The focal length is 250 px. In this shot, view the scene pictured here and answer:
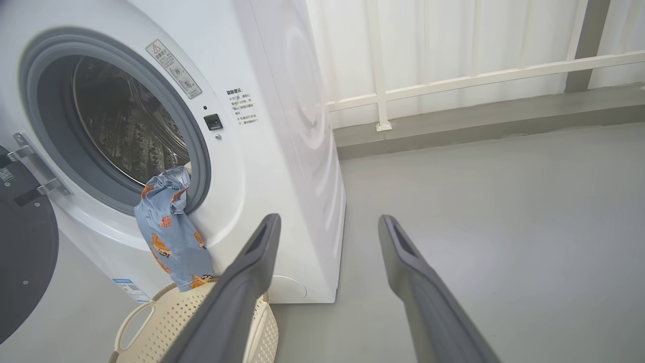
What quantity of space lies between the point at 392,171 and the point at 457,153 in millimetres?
286

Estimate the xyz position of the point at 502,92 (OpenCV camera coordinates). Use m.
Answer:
(0.880, -0.522, 1.158)

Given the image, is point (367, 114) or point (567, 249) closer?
point (567, 249)

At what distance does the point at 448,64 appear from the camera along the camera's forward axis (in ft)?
3.581

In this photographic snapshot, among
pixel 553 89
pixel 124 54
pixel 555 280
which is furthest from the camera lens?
pixel 553 89

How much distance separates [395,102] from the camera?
1260 millimetres

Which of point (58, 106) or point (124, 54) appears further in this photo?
point (58, 106)

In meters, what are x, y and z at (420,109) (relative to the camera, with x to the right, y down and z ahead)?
(0.513, -0.468, 1.259)

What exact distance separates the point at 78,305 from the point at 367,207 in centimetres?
101.5

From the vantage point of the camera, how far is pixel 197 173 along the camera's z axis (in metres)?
0.420

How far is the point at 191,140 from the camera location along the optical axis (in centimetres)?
38.5

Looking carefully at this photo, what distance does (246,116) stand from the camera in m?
0.333

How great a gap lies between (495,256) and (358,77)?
3.187 ft

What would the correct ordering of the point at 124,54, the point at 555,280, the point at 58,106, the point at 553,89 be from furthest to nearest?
the point at 553,89 > the point at 555,280 > the point at 58,106 > the point at 124,54

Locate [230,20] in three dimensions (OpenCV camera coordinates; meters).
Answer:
(-0.099, -0.199, 0.270)

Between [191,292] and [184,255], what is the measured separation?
0.162m

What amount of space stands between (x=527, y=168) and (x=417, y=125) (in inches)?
19.43

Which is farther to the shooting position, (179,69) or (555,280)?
(555,280)

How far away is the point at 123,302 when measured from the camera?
753mm

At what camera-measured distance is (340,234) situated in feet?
2.372

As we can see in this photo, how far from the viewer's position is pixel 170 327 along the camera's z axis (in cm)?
56.7

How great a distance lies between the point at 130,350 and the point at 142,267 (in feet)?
0.602

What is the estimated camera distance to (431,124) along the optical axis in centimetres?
115.1
